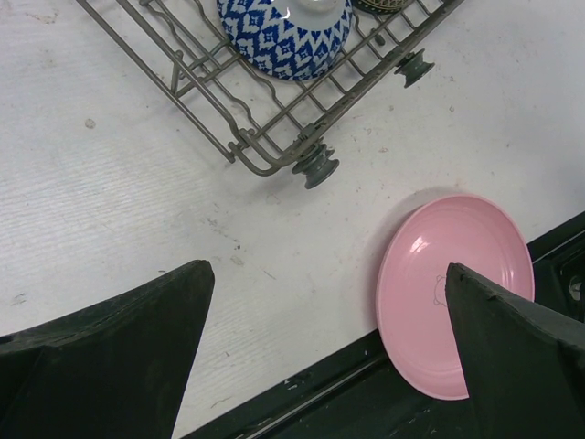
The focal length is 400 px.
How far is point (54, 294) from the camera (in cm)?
26.5
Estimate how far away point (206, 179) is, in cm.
31.3
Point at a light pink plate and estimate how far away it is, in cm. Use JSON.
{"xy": [458, 230], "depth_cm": 41.3}
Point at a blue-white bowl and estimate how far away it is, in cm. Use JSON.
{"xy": [288, 34], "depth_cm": 29.8}
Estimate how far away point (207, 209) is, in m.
0.312
